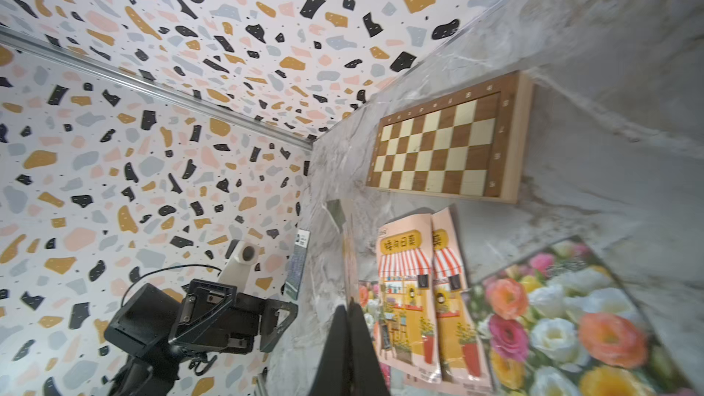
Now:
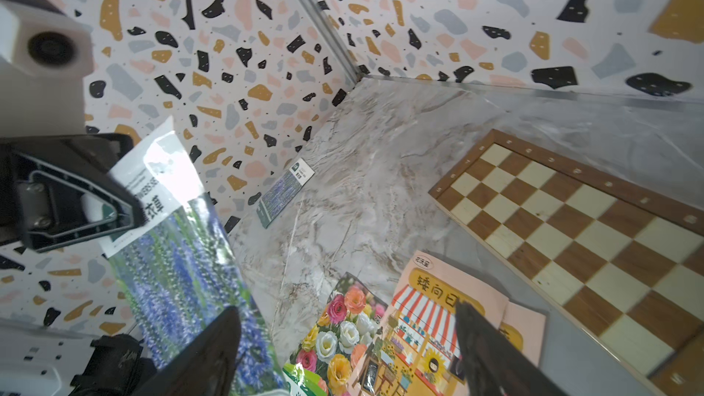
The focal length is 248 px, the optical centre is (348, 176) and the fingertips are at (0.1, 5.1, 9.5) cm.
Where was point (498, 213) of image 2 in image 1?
[399, 166]
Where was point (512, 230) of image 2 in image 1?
[408, 170]
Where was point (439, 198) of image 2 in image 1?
[372, 183]
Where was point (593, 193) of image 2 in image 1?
[431, 116]
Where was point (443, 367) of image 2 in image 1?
[416, 288]
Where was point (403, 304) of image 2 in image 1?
[384, 270]
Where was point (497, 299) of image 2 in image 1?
[424, 219]
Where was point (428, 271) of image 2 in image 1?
[387, 236]
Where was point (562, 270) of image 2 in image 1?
[434, 172]
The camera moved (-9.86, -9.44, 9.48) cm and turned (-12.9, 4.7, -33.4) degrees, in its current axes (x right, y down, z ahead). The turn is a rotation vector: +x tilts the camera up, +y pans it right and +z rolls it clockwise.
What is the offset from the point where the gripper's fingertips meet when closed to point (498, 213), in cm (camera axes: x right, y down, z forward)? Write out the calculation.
Match in image 1: (399, 166)
Lens distortion: small
With the camera's turn undone = (399, 166) rotated by (12.9, -4.7, 33.4) degrees = (393, 137)
Parallax in x = 393 - 498 = -105 px
Pixels from centre = 393 - 348 = 45 px
Depth = (focal length * move right - pixels from centre * move ahead) / parallax = (248 * (-9.86) - 45 * 9.48) / (-105) = (-2445.28 - 426.6) / (-105) = -2871.88 / (-105) = 27.4 cm
Right of the camera: about 16.6 cm
Down from the camera: about 3.9 cm
Offset = (right, down, depth) - fingertips = (16.6, 3.9, 27.4) - (0.1, 5.1, 9.5) = (16.5, -1.2, 17.9) cm
Between the fingers? no
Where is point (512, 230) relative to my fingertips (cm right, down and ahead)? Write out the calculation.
Match in image 1: (408, 170)
Lens distortion: small
With the camera's turn undone = (408, 170) rotated by (12.9, -4.7, 33.4) degrees = (398, 145)
Parallax in x = 398 - 512 = -114 px
Pixels from centre = 398 - 348 = 50 px
Depth = (focal length * move right - pixels from centre * move ahead) / parallax = (248 * (-9.86) - 50 * 9.48) / (-114) = (-2445.28 - 474) / (-114) = -2919.28 / (-114) = 25.6 cm
Right of the camera: about 17.0 cm
Down from the camera: about 5.2 cm
Offset = (right, down, depth) - fingertips = (17.0, 5.2, 25.6) - (0.1, 5.1, 9.5) = (16.9, 0.1, 16.1) cm
Between the fingers? no
